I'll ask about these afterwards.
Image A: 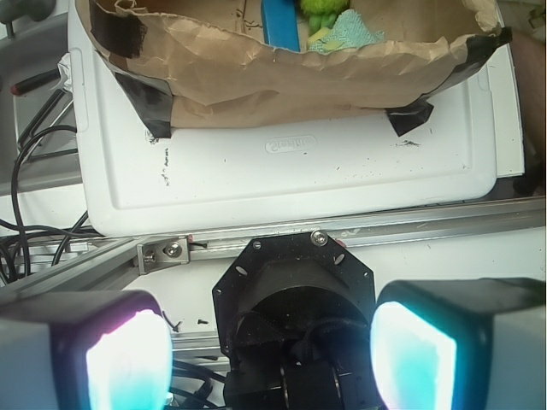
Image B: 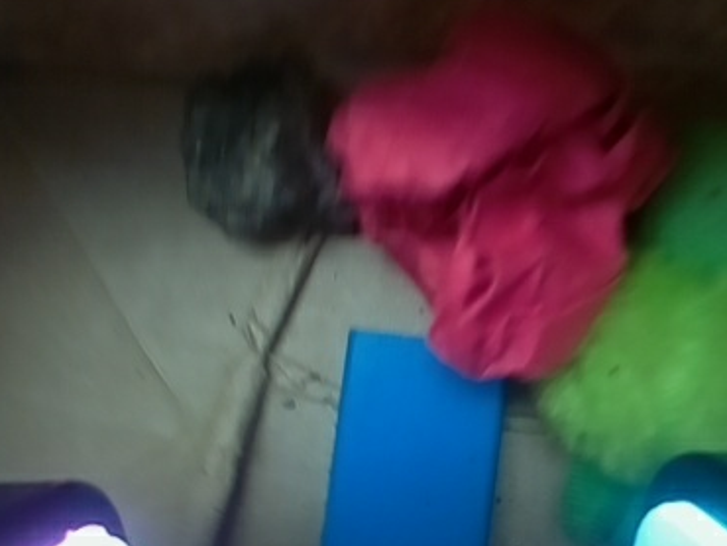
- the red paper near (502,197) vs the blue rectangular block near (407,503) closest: the red paper
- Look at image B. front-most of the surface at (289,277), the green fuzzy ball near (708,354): the green fuzzy ball near (708,354)
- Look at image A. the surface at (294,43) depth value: 25 cm
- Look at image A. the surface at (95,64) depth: 27 cm
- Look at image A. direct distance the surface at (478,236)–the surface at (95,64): 43 cm
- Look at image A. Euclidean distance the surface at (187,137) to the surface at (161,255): 12 cm
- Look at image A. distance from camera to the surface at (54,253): 30 cm
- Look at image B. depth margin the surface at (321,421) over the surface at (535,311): 4 cm
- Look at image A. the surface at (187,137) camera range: 27 cm
